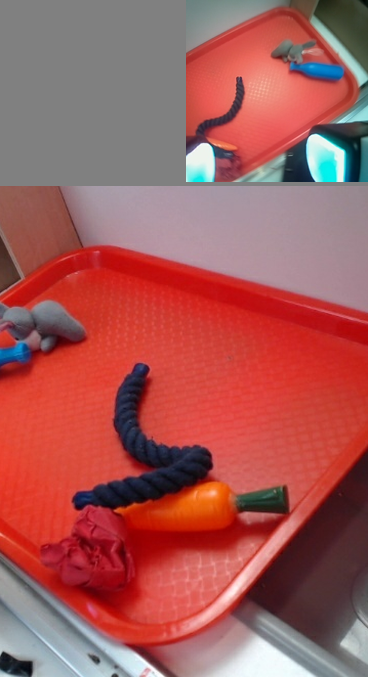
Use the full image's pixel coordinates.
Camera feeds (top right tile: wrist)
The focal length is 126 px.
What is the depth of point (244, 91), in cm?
27.5
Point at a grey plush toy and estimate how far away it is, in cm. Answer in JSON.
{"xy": [292, 50], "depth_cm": 25.4}
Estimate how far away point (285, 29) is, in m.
0.301
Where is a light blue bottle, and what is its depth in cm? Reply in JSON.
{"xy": [319, 71], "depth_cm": 25.4}
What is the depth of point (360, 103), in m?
0.258
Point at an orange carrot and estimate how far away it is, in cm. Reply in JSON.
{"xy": [222, 145], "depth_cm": 24.0}
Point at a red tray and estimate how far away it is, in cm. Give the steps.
Pixel: (305, 110)
Edges: (219, 34), (287, 148)
Size in the image = √((287 - 219)² + (148 - 34)²) = 133 px
Physical size ≈ 29.8 cm
Depth = focal length · physical size / size in the image = 126 · 29.8 / 133 = 28.2 cm
